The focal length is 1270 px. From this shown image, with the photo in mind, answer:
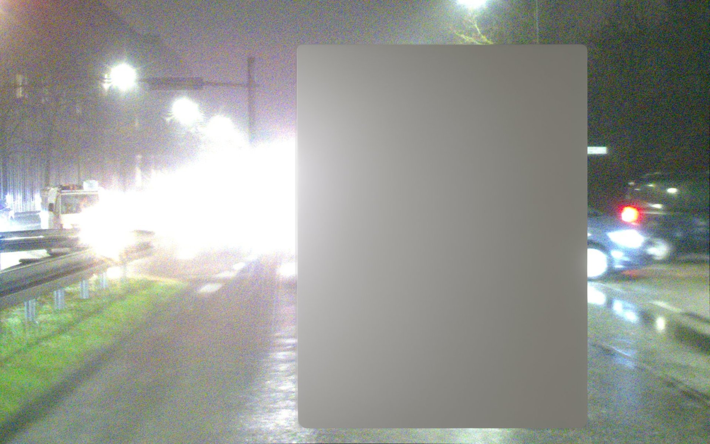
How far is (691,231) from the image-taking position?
24.9m

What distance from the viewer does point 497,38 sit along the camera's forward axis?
187 ft

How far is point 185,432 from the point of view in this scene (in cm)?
839

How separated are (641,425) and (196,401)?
327 centimetres

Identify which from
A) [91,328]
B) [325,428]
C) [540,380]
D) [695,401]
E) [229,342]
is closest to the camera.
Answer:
[325,428]

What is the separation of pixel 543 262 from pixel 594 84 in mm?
32261

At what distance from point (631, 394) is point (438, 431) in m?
2.28

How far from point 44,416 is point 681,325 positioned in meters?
8.74

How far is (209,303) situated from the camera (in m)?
17.6

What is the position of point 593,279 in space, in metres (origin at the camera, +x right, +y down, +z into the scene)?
(4.00, 1.03, 21.02)

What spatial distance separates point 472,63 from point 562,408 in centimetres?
4819

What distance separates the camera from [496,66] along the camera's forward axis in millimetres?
55285

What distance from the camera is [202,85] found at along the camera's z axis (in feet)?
149

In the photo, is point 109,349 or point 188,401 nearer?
point 188,401

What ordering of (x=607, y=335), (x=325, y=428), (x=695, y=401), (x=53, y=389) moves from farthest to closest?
(x=607, y=335)
(x=695, y=401)
(x=53, y=389)
(x=325, y=428)

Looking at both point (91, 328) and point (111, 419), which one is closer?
point (111, 419)

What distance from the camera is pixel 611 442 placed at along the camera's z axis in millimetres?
8169

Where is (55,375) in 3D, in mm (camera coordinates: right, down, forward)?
(-2252, 1189, 9609)

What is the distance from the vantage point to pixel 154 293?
16.2 m

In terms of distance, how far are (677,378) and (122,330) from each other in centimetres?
536

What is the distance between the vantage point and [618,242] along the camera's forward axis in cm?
2091

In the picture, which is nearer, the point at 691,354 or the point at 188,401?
the point at 188,401

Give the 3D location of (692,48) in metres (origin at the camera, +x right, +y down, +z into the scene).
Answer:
(17.98, -8.88, 67.04)
